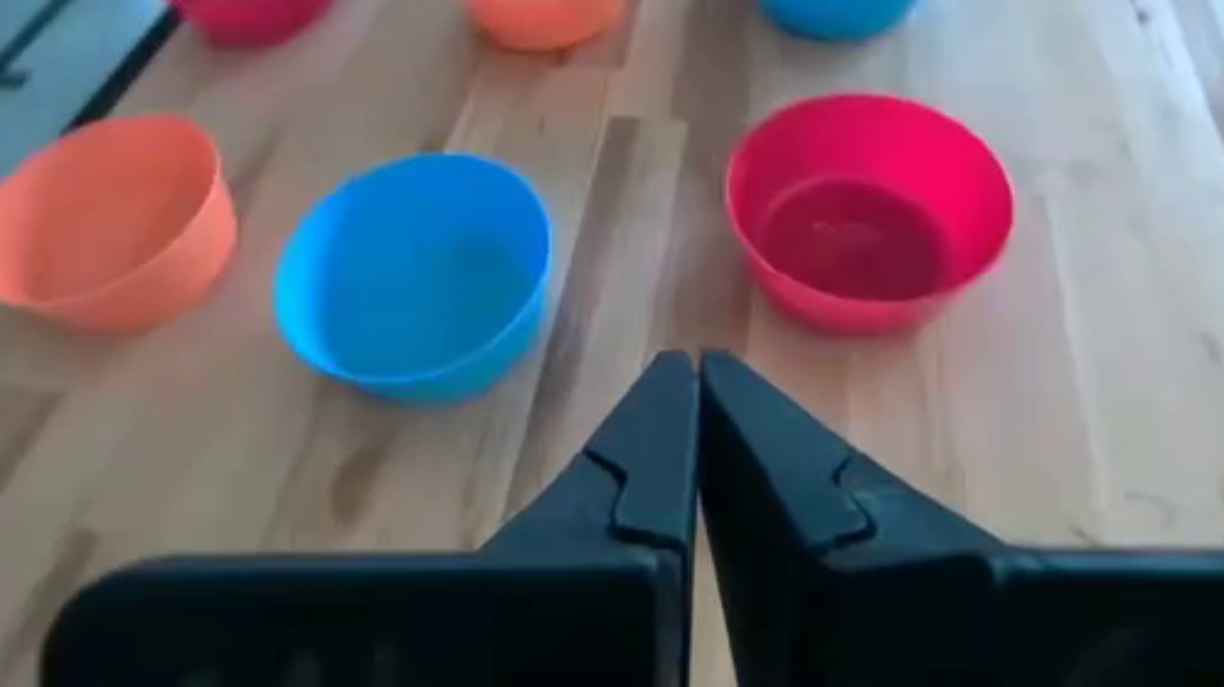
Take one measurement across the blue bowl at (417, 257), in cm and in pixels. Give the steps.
Physical size ≈ 11.5 cm
Opposite edges: (277, 279), (545, 279)
Apparent size = 545 - 277 = 268 px
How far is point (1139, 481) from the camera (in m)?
0.30
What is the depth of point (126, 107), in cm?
49.7
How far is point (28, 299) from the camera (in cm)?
37.4
